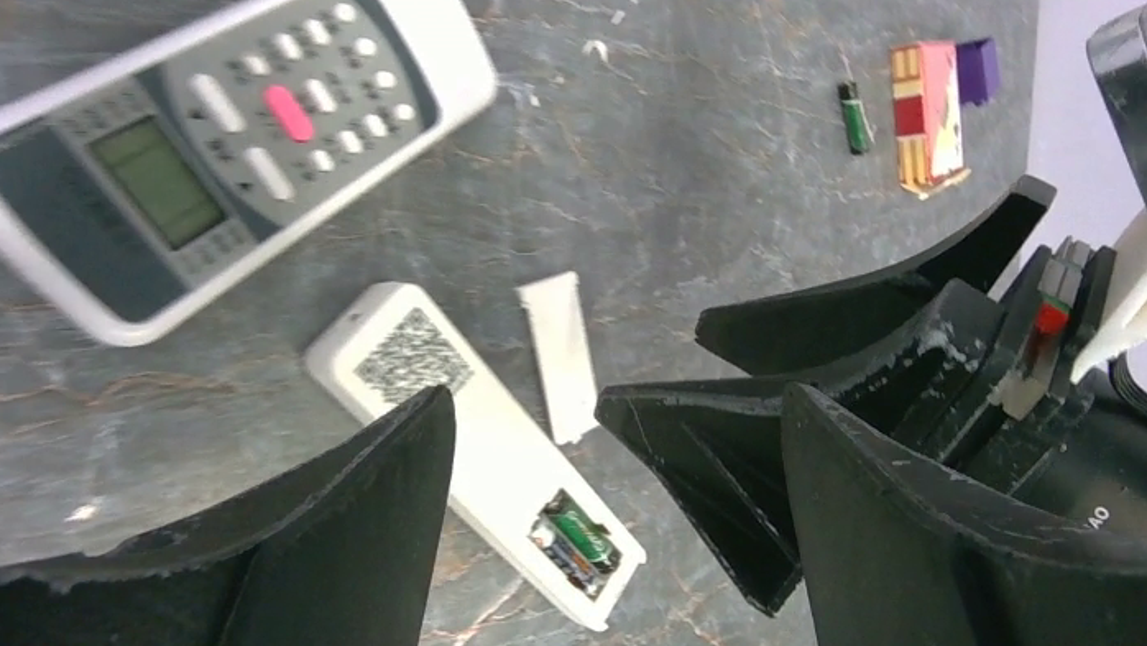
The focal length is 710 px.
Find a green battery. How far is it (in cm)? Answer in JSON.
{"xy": [587, 535], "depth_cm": 25.5}
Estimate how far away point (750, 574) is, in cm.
19.2
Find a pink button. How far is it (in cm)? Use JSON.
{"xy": [278, 96], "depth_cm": 17.5}
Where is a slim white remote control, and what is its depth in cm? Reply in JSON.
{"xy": [147, 175], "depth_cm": 15.7}
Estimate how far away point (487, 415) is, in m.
0.220
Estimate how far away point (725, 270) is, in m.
0.344
